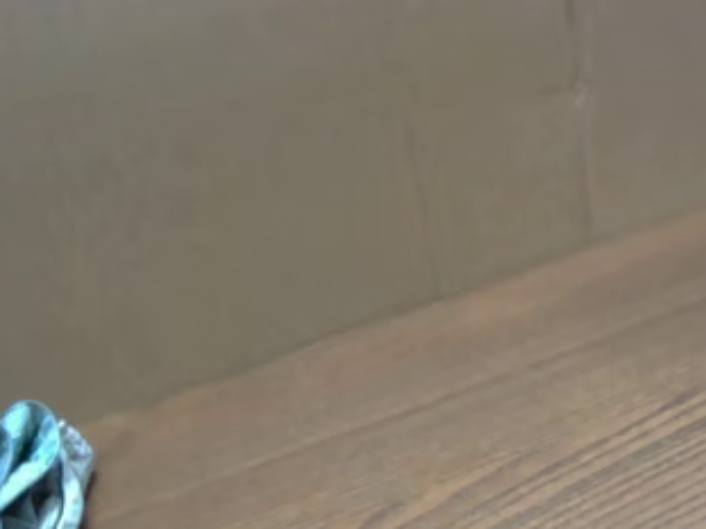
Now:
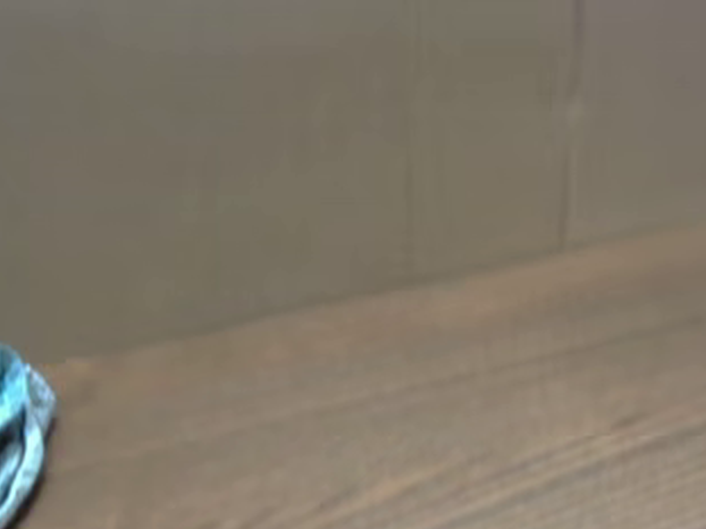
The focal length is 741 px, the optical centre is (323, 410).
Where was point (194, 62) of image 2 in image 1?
[192, 104]
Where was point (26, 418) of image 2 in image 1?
[62, 471]
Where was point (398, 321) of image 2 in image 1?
[429, 333]
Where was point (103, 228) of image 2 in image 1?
[124, 279]
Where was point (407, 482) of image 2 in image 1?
[454, 488]
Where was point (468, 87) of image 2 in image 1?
[469, 91]
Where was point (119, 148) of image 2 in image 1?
[130, 198]
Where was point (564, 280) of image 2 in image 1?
[596, 271]
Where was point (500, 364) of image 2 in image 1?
[539, 360]
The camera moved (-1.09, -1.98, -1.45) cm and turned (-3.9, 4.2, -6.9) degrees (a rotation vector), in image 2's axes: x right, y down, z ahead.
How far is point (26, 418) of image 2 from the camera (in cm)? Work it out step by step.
Same point in image 1: (62, 471)
Lens distortion: small
Without the rotation = (62, 471) rotated by (3.9, -4.2, 6.9) degrees = (-3, 386)
Parallax in y = 386 - 418 = -32 px
Pixels from centre = 386 - 410 = -24 px
Depth = (focal length × move down - pixels from centre × move ahead) / parallax = (741 × (-1.98) - (-24) × (-1.45)) / (-32) = (-1467.18 - 34.8) / (-32) = -1501.98 / (-32) = 46.9 cm
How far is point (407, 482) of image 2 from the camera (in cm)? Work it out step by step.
Same point in image 1: (454, 488)
Lens distortion: small
Without the rotation = (454, 488) rotated by (3.9, -4.2, 6.9) degrees = (391, 449)
Parallax in y = 449 - 482 = -33 px
Pixels from centre = 449 - 410 = 39 px
Depth = (focal length × move down - pixels from centre × move ahead) / parallax = (741 × (-1.98) - 39 × (-1.45)) / (-33) = (-1467.18 - (-56.55)) / (-33) = -1410.63 / (-33) = 42.7 cm
